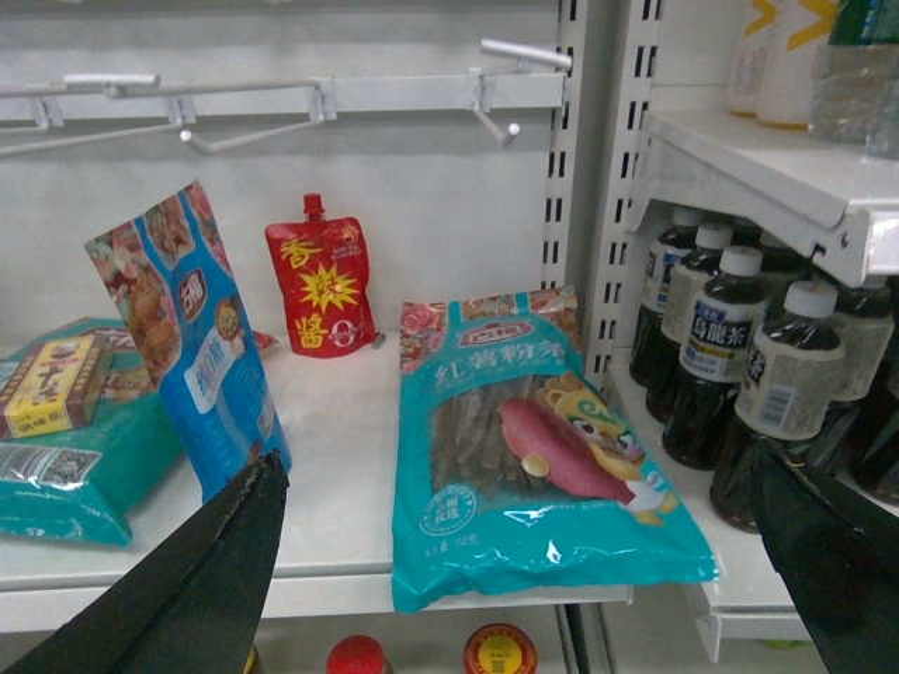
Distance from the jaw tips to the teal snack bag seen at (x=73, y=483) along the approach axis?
Along the tool axis, the teal snack bag seen at (x=73, y=483) sits beyond the tool tip by 20.7 cm.
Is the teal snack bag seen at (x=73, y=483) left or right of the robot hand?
Compared with the jaws, the teal snack bag seen at (x=73, y=483) is off to the left.
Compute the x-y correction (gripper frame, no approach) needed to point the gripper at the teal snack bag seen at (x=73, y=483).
In the gripper's own frame, pointing the fingers straight at the teal snack bag seen at (x=73, y=483) calls for a shift of 26.8 cm left and 20.1 cm down.
